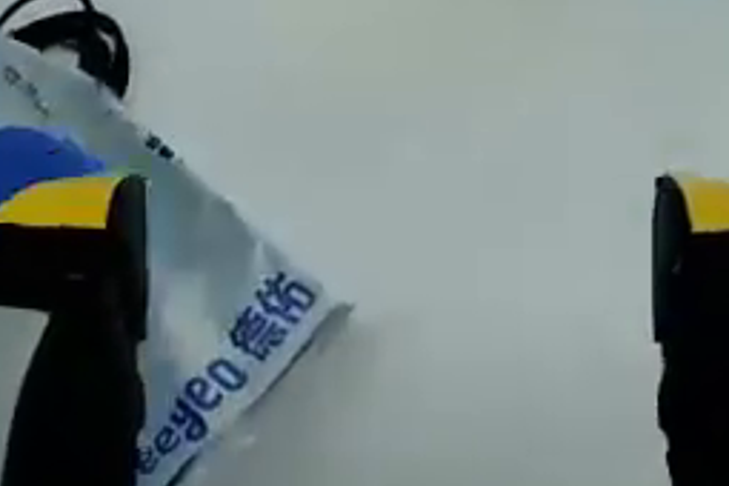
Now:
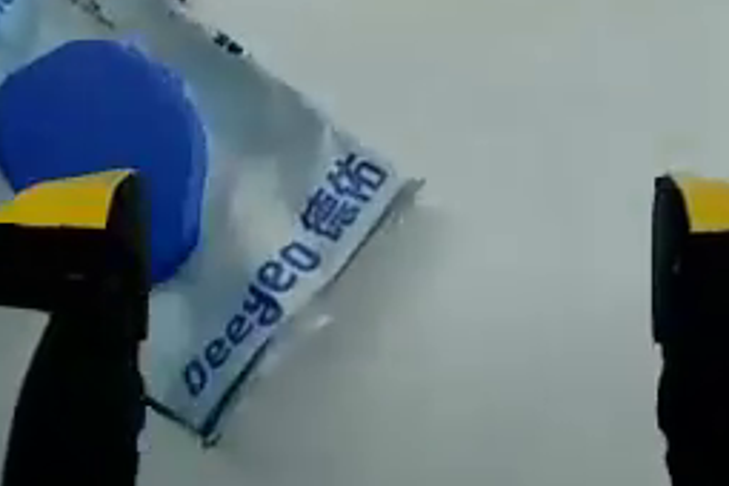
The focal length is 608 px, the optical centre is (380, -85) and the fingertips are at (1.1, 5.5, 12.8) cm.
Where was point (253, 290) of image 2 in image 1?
[180, 403]
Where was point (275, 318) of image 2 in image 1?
[202, 435]
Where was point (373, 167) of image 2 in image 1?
[302, 288]
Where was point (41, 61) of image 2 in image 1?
out of view
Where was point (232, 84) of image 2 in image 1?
[163, 191]
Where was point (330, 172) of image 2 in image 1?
[259, 291]
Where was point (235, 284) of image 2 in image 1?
[164, 395]
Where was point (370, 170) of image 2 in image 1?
[299, 290]
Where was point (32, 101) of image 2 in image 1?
out of view
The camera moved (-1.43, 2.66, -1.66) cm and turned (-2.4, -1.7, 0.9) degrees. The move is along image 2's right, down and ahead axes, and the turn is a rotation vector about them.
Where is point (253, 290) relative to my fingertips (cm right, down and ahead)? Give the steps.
In image 1: (180, 403)
Lens distortion: too large to triangulate
Depth by eye ≈ 14.7 cm
Right of the camera ≈ -3.7 cm
Down from the camera ≈ 10.7 cm
Offset = (right, down, depth) - fingertips = (-3.7, 10.7, 14.7) - (1.1, 5.5, 12.8) = (-4.8, 5.2, 1.9) cm
Would closing now pinch that exact spot? no
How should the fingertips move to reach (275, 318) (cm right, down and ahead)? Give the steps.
In image 1: (202, 435)
Lens distortion: too large to triangulate
Depth by eye ≈ 13.8 cm
Right of the camera ≈ -2.9 cm
Down from the camera ≈ 11.1 cm
Offset = (right, down, depth) - fingertips = (-2.9, 11.1, 13.8) - (1.1, 5.5, 12.8) = (-4.0, 5.6, 1.0) cm
Would closing now pinch that exact spot? no
